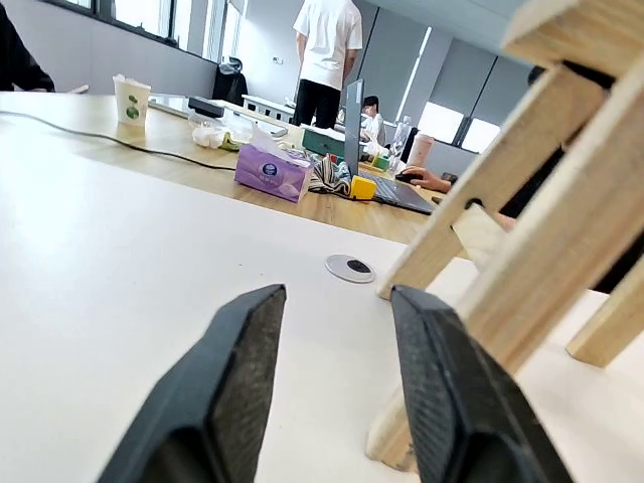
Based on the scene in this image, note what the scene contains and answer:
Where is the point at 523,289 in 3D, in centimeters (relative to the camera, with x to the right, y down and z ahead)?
(8.1, 1.1, 12.8)

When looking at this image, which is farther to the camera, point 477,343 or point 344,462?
point 344,462

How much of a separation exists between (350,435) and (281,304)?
0.110 m

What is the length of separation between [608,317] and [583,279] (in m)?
0.263

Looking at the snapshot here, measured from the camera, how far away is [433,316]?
0.073 metres

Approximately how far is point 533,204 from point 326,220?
1.310 feet

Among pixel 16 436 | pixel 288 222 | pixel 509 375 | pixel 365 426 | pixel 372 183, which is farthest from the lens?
pixel 372 183

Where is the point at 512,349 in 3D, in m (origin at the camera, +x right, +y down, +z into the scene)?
(0.080, 0.038, 0.134)

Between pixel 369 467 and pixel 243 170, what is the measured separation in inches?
18.33

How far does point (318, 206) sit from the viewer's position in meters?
0.562

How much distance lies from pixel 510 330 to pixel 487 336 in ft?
0.036

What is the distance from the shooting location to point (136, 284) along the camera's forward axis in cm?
22.0

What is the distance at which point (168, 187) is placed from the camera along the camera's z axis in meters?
0.392

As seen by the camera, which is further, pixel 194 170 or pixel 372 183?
pixel 372 183

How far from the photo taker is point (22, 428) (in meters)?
0.124

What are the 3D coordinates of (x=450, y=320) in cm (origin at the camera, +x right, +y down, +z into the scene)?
(2.8, 1.3, 7.2)

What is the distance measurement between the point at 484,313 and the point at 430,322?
0.245ft

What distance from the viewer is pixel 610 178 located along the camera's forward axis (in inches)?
4.47

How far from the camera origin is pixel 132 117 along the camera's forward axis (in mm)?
630

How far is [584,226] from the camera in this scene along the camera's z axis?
0.119m

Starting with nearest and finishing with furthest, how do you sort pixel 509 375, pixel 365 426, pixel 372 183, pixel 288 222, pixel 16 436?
pixel 509 375 < pixel 16 436 < pixel 365 426 < pixel 288 222 < pixel 372 183

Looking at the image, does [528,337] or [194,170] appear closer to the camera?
[528,337]

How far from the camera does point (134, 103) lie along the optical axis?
2.036 ft
